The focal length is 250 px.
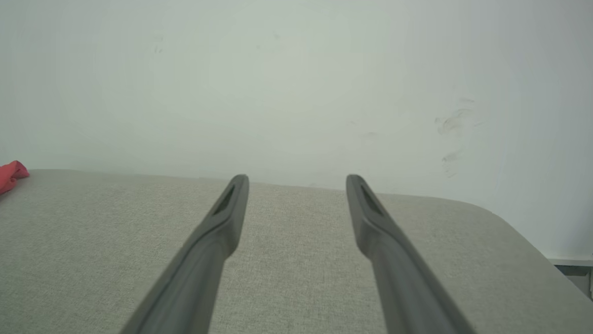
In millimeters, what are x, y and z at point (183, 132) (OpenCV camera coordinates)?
(-313, -97, 676)

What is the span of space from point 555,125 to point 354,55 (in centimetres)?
51.3

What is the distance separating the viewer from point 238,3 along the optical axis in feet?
1.816

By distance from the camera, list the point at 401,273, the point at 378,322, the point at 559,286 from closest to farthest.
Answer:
1. the point at 401,273
2. the point at 378,322
3. the point at 559,286

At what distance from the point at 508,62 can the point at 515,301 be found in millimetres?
523

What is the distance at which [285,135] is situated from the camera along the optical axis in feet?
2.128

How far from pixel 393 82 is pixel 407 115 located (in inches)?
3.42

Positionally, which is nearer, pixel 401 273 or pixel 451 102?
pixel 401 273

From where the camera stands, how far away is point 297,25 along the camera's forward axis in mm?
556

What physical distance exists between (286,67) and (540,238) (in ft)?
2.803

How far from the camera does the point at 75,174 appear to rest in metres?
0.538

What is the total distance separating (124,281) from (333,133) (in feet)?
1.682

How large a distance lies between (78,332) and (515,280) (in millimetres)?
467

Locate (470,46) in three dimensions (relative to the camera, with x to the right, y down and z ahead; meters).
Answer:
(0.383, -0.264, 0.531)

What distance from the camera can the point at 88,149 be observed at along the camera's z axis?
28.80 inches

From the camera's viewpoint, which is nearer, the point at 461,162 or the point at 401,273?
the point at 401,273

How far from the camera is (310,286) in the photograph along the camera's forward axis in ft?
0.865

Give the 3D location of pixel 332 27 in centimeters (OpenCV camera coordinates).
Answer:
(8.2, -31.4, 55.0)

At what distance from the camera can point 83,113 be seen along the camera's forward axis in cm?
69.0

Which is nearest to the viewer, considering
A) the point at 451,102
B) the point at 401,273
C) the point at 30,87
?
the point at 401,273

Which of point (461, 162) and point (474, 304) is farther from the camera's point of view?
point (461, 162)

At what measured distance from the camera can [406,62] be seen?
55.6 cm

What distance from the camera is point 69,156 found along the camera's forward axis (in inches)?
29.54
